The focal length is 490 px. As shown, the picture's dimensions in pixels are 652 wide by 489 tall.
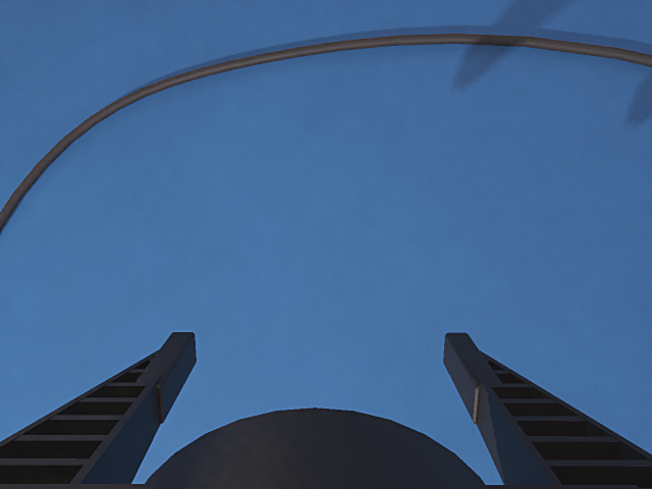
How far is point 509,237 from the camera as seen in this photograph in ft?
0.720

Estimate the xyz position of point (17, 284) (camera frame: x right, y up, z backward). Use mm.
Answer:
(-160, -21, -254)

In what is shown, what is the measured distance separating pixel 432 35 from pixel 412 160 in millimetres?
70

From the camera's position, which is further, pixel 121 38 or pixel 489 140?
pixel 121 38

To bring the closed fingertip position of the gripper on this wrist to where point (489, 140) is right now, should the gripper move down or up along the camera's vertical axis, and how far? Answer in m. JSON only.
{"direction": "up", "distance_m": 0.081}

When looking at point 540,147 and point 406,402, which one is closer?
point 406,402

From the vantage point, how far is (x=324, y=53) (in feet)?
0.875

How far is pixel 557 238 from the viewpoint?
0.216m

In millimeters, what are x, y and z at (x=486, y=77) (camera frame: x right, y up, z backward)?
(81, 84, -246)

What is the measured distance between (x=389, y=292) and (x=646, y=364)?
10.5 cm

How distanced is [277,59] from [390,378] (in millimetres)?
177

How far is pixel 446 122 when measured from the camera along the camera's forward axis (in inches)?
9.52

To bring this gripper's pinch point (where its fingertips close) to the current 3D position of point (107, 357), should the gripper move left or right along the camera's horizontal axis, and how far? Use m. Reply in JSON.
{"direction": "left", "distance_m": 0.102}

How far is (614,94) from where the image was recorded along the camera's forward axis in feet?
0.762

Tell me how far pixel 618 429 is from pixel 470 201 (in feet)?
0.360

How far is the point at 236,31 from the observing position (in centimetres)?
28.1

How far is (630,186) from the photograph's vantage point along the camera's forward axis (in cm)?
21.8

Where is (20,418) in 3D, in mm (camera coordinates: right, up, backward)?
(-144, -82, -231)

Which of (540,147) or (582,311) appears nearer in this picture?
(582,311)

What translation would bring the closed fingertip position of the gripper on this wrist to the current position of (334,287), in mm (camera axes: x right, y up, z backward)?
(6, 10, -82)

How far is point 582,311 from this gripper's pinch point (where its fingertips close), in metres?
0.125

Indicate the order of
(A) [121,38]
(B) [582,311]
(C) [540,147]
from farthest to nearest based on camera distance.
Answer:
1. (A) [121,38]
2. (C) [540,147]
3. (B) [582,311]

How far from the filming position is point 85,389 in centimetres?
23.0

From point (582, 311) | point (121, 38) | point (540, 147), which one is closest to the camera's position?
point (582, 311)

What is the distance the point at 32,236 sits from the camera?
26.1 centimetres

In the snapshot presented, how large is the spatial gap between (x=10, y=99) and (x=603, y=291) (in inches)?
13.22

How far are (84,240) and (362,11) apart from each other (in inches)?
7.65
